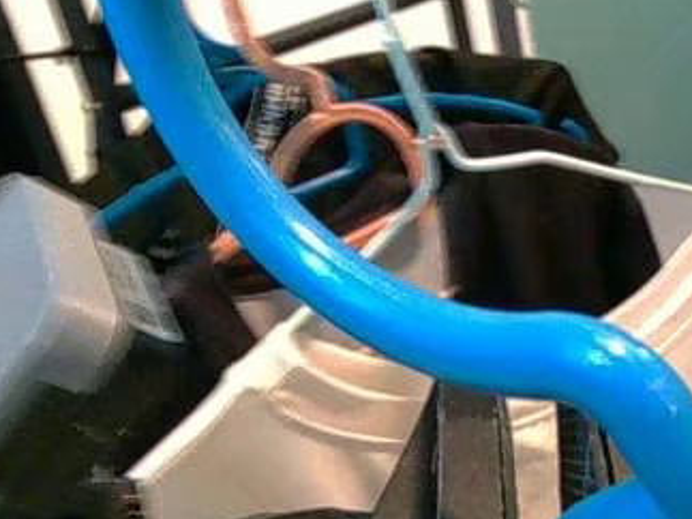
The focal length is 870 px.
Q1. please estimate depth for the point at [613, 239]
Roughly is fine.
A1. 0.39 m.

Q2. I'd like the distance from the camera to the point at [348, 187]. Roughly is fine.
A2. 0.38 m.

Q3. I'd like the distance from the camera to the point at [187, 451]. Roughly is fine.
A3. 0.29 m.

